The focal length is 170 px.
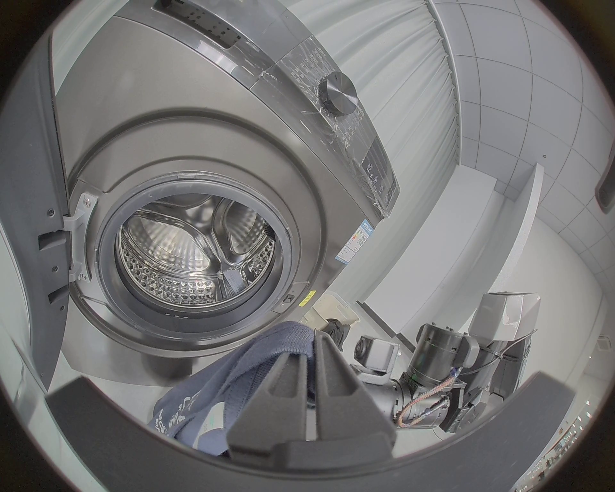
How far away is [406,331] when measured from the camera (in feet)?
6.645

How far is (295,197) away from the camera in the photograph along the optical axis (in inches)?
9.61

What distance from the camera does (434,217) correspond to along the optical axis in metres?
2.065

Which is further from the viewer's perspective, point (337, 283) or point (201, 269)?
point (337, 283)

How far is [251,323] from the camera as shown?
1.130 feet

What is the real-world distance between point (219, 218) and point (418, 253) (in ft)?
8.117

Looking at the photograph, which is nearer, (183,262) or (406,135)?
(183,262)

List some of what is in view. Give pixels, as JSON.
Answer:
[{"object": "cloth", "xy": [237, 377]}]

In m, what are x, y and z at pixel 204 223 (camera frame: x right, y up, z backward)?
(-0.305, 0.068, -0.448)

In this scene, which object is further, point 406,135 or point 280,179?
point 406,135

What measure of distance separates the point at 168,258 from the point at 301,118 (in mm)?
515

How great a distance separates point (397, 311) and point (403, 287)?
352 mm

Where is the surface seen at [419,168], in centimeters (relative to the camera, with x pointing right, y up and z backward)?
(109.7, 76.2, -134.7)

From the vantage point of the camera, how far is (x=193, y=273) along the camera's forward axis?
48.4 centimetres

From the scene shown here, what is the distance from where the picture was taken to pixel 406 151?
3.689 feet

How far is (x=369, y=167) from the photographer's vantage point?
26.8cm

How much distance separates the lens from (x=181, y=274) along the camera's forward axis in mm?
446

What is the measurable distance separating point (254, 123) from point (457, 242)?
2757mm
